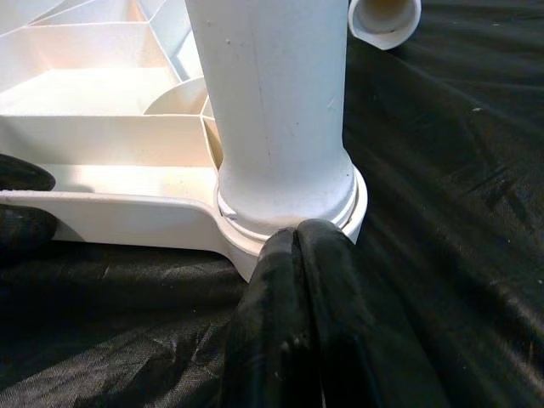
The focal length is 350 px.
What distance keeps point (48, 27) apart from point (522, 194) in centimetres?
32.1

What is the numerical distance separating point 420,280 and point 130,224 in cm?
12.1

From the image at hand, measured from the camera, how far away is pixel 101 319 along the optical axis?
0.14 metres

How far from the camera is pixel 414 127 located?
0.691 feet

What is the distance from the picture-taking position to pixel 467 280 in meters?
0.14

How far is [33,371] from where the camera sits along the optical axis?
0.13 m

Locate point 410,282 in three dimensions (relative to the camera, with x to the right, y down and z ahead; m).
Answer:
(0.055, 0.034, 0.139)

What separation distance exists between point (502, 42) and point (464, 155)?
6.60 inches

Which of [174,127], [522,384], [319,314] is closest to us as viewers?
[319,314]

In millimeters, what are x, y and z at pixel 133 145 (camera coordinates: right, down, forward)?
(-77, -29, 188)

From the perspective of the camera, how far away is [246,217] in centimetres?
11.0

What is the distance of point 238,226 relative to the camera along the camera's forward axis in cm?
11.4

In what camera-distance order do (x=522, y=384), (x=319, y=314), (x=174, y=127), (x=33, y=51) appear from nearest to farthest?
1. (x=319, y=314)
2. (x=522, y=384)
3. (x=174, y=127)
4. (x=33, y=51)

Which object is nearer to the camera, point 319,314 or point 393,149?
point 319,314

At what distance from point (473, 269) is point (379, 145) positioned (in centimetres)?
8.6

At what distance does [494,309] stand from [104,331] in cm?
15.3

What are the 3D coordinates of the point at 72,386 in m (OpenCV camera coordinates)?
(-0.073, 0.068, 0.125)

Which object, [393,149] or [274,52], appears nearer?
[274,52]

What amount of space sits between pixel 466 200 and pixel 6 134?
0.799 feet

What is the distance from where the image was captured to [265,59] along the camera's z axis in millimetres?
74

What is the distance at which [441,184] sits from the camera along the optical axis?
0.577 ft

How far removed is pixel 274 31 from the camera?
0.230 feet
